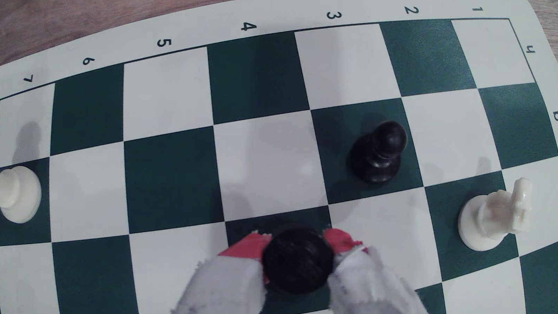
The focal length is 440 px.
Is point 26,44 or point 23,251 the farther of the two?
point 26,44

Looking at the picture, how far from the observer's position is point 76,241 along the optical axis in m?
0.15

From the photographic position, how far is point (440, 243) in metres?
0.15

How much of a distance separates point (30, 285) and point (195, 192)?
0.275ft

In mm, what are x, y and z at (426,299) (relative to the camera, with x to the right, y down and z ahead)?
(53, 51, 140)

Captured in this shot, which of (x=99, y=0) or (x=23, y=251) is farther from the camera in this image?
(x=99, y=0)

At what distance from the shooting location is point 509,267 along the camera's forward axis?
142mm

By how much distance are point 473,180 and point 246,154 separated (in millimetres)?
89

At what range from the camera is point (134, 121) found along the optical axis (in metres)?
0.16

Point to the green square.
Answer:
[241, 225]

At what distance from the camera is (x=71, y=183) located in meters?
0.16

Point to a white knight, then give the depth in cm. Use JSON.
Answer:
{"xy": [495, 214], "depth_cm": 12.7}

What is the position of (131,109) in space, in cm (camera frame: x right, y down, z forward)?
(-5.9, -1.9, 16.5)

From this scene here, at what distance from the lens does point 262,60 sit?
0.560 feet

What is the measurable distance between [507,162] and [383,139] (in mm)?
67

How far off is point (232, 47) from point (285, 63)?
0.077 ft

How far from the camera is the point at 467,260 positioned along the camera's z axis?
0.472 feet

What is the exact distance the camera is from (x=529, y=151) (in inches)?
6.17
